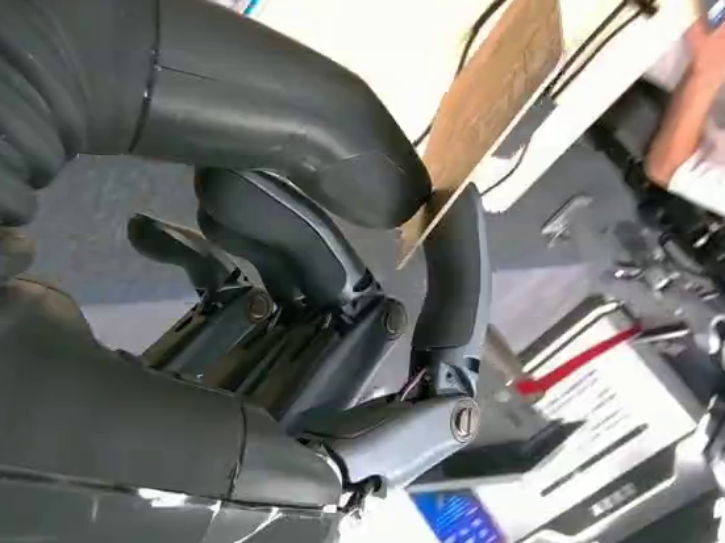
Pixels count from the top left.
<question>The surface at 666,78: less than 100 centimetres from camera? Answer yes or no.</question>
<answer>Yes</answer>
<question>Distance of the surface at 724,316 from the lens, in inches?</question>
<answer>69.5 inches</answer>
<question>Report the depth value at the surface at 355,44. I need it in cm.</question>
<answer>32.4 centimetres</answer>
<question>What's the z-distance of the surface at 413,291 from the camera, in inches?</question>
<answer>63.1 inches</answer>
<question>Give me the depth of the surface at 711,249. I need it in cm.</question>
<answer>186.1 centimetres</answer>
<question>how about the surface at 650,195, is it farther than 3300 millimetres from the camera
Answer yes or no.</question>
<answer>No</answer>
